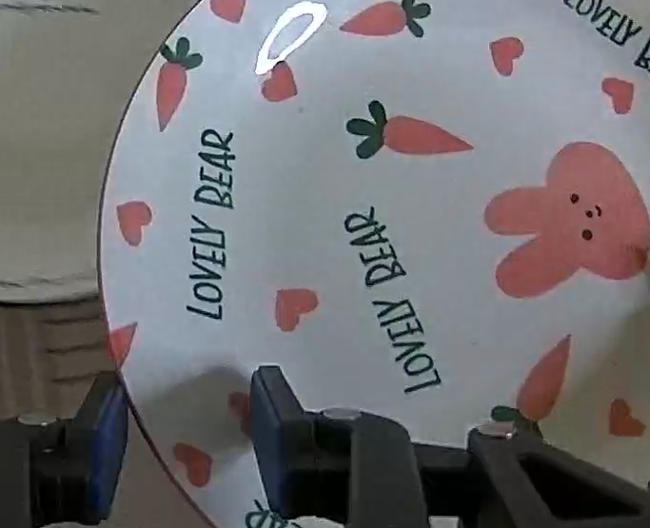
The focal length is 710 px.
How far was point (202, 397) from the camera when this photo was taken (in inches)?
5.95

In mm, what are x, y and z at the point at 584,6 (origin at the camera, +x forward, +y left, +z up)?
(203, -84, 77)

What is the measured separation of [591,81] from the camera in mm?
207

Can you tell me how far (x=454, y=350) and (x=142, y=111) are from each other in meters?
0.10

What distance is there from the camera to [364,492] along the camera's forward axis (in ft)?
0.27

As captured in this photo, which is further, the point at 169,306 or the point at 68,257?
the point at 68,257

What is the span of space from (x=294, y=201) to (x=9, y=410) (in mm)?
113

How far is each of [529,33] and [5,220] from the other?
178 millimetres

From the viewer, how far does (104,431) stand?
4.02 inches

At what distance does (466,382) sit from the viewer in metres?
0.18

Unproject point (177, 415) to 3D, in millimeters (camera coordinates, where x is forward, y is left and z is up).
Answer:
(145, 30, -32)

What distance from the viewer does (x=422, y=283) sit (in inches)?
7.37

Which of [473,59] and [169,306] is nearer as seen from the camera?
[169,306]

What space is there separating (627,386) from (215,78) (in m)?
0.14

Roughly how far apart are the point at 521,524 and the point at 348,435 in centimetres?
3.5

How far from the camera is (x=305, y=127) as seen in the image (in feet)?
0.62

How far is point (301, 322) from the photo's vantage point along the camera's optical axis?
0.570 feet

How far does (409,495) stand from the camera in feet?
0.27

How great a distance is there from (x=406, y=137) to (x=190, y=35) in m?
0.07

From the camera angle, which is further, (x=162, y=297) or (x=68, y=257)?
(x=68, y=257)

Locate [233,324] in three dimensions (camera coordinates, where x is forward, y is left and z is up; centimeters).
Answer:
(16.4, 2.1, -1.4)
